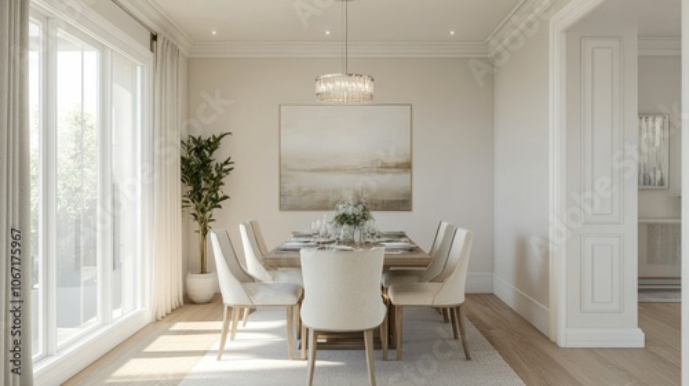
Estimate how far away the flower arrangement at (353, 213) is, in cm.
452.3
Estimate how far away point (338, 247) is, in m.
4.19
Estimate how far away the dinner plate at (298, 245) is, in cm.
457.8
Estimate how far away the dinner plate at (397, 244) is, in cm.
458.0
